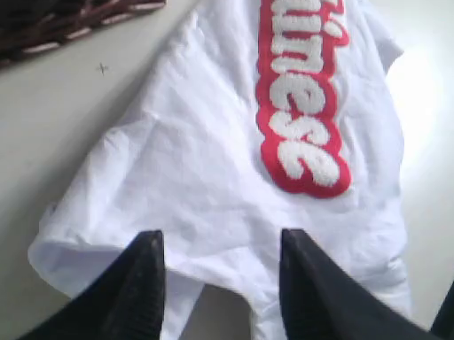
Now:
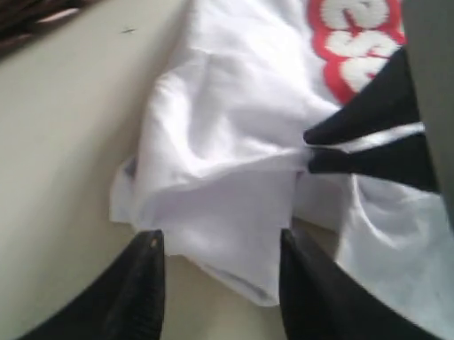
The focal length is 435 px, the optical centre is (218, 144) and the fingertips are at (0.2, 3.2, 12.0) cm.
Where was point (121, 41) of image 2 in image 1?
[93, 77]
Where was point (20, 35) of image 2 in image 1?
[2, 60]
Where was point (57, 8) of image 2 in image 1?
[42, 41]
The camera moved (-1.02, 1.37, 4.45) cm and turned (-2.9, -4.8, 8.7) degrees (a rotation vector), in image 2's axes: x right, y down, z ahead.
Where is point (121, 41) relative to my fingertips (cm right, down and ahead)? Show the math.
Same point in image 1: (93, 77)
Lens distortion: small
Without the rotation = (93, 77) rotated by (2.9, 4.8, -8.7) degrees = (121, 73)
Disparity in y = 73 − 41 = 32 px
Pixels from centre = 73 − 144 = -71 px
Depth = (focal length × move down − pixels from centre × move ahead) ÷ disparity = (435 × 1.37 − (-71) × 4.45) ÷ 32 = (595.95 − (-315.95)) ÷ 32 = 911.9 ÷ 32 = 28.5 cm
Right of the camera = (x − centre x) × depth ÷ focal length = (121 − 218) × 28.5 ÷ 435 = -6.4 cm
Down from the camera = (y − centre y) × depth ÷ focal length = (41 − 144) × 28.5 ÷ 435 = -6.7 cm
From the fingertips = (right, down, depth) − fingertips = (-6.4, -6.7, 28.5) − (0.2, 3.2, 12.0) = (-6.6, -9.9, 16.5) cm
Between the fingers? no
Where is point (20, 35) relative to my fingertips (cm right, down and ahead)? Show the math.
Same point in image 1: (2, 60)
Lens distortion: small
Without the rotation = (2, 60) rotated by (2.9, 4.8, -8.7) degrees = (33, 71)
Disparity in y = 71 − 35 = 36 px
Pixels from centre = 71 − 144 = -73 px
Depth = (focal length × move down − pixels from centre × move ahead) ÷ disparity = (435 × 1.37 − (-73) × 4.45) ÷ 36 = (595.95 − (-324.85)) ÷ 36 = 920.8 ÷ 36 = 25.6 cm
Right of the camera ≈ -11.5 cm
Down from the camera ≈ -6.4 cm
From the fingertips = (right, down, depth) − fingertips = (-11.5, -6.4, 25.6) − (0.2, 3.2, 12.0) = (-11.7, -9.6, 13.6) cm
Between the fingers? no
